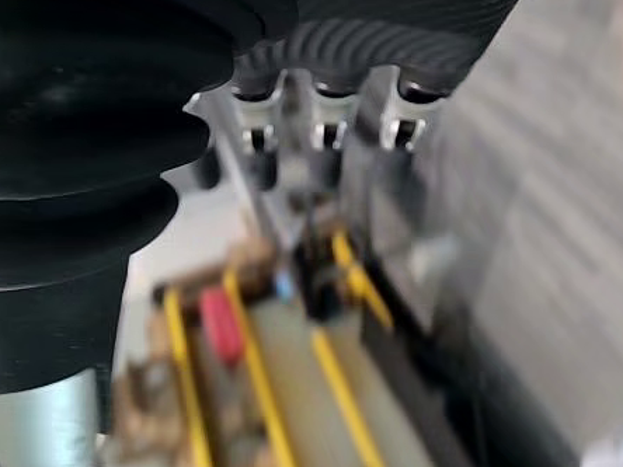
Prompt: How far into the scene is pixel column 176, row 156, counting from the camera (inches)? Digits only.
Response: 3.0

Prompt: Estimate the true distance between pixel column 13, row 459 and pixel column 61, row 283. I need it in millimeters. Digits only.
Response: 75

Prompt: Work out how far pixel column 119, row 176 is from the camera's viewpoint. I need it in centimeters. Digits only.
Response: 6.5

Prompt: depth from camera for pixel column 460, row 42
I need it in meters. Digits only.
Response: 0.106

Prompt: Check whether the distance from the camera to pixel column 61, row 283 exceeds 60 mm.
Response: yes

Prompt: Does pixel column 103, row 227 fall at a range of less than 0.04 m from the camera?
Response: no

